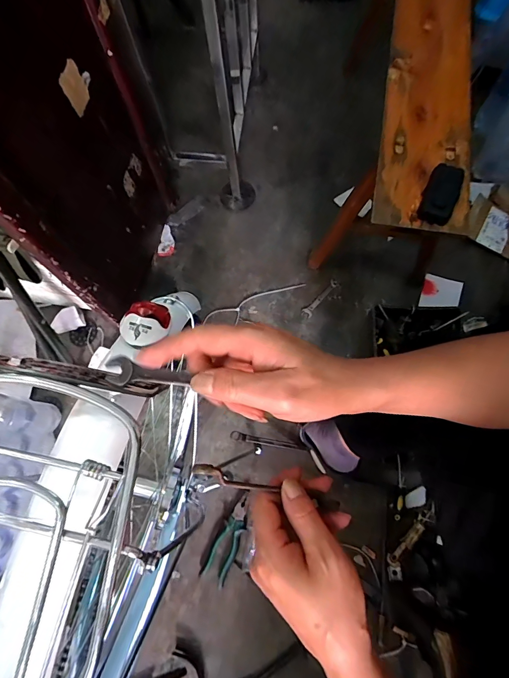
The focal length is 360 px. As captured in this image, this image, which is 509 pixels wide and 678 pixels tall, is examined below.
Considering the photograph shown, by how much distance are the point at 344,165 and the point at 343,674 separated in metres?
1.351

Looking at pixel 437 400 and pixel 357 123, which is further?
pixel 357 123

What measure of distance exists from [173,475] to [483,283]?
95.4 cm

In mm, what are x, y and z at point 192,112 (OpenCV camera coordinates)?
(-213, -786, 1250)

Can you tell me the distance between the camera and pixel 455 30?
0.794 m

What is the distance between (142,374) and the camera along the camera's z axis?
0.262 meters

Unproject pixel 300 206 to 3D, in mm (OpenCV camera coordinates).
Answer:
(143, -415, 1125)

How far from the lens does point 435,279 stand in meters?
1.007

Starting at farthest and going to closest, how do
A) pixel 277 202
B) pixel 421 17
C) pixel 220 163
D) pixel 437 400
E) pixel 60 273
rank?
1. pixel 277 202
2. pixel 220 163
3. pixel 421 17
4. pixel 60 273
5. pixel 437 400

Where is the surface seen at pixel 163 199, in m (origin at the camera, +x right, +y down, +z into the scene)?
(-0.259, -0.398, 1.026)

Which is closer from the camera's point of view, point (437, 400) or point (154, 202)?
point (437, 400)

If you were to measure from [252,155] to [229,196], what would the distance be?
19.0 centimetres

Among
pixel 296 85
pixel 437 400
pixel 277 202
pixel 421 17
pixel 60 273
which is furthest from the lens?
pixel 296 85

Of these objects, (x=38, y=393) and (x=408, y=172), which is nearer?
(x=408, y=172)

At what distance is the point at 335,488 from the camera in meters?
0.859

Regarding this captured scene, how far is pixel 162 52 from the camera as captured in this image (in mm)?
1139

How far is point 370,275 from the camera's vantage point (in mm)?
1023

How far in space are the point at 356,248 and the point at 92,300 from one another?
28.21 inches

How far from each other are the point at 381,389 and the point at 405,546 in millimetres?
687

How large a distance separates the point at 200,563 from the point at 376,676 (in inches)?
24.39

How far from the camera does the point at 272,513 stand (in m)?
0.300

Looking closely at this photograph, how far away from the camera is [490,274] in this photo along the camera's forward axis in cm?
100.7

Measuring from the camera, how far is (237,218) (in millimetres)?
1080
